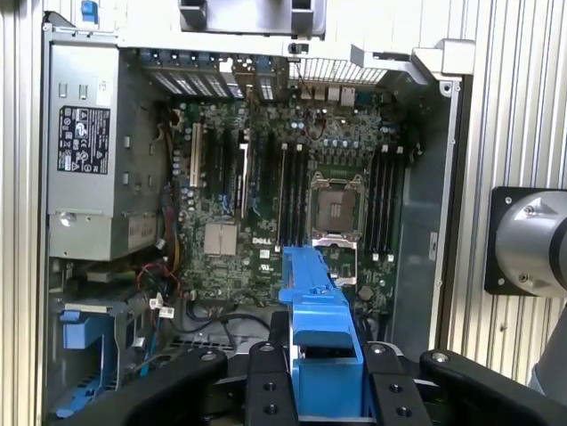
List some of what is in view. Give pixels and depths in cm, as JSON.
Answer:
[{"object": "disk", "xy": [315, 343], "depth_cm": 11.3}, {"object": "open computer case", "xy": [426, 221], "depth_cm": 40.9}, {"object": "grey power supply box", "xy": [93, 159], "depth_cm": 35.0}, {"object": "blue drive cage", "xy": [83, 333], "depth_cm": 36.6}, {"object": "motherboard", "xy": [267, 204], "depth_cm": 50.1}, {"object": "processor socket", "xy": [336, 208], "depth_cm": 50.1}]

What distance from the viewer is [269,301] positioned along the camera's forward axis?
513mm

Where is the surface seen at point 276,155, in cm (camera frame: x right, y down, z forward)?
(-1.0, -8.0, 49.5)

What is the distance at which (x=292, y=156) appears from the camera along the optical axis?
1.624ft

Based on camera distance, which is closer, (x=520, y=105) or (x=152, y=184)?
(x=152, y=184)

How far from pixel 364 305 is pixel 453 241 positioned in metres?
0.195

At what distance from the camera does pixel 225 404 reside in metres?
0.105

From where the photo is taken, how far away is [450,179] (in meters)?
0.367

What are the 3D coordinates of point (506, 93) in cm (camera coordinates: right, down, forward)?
(32.9, -17.6, 51.6)

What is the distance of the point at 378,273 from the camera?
0.508 metres

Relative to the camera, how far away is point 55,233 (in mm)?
353

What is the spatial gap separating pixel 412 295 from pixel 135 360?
34.7cm

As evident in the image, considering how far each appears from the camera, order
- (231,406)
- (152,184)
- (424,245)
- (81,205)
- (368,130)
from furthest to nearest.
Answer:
(368,130), (152,184), (424,245), (81,205), (231,406)

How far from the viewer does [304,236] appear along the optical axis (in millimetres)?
502

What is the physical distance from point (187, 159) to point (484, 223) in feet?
1.473

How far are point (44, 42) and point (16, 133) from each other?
24.6cm

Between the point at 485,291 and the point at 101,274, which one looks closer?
the point at 101,274

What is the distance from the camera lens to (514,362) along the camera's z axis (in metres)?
0.536
